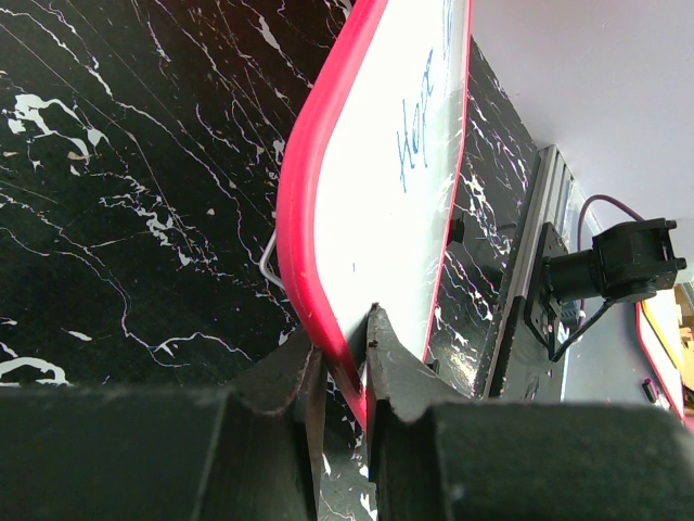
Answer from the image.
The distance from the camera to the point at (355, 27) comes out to 92 millimeters.
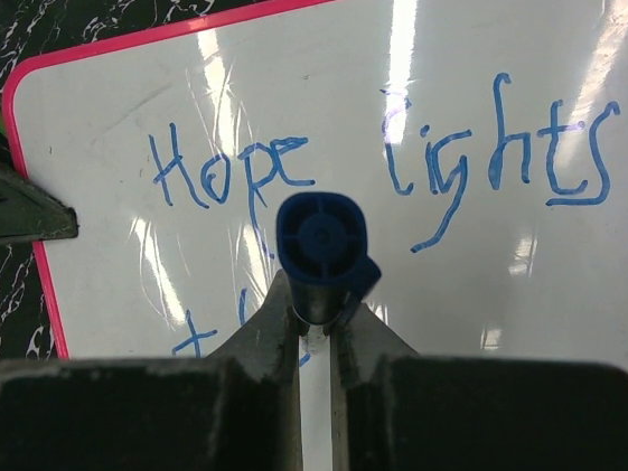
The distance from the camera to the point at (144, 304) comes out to 230 millimeters.
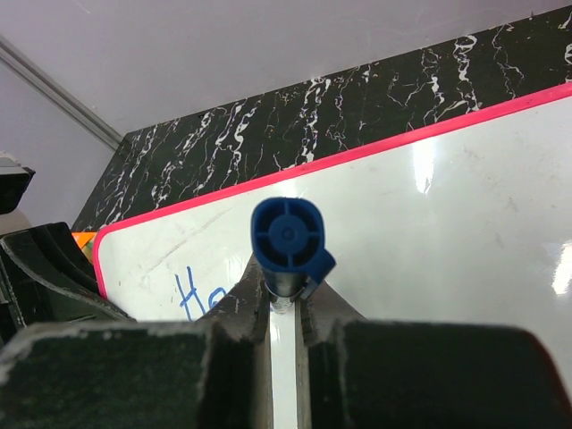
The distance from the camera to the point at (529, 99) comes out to 161 millimeters.
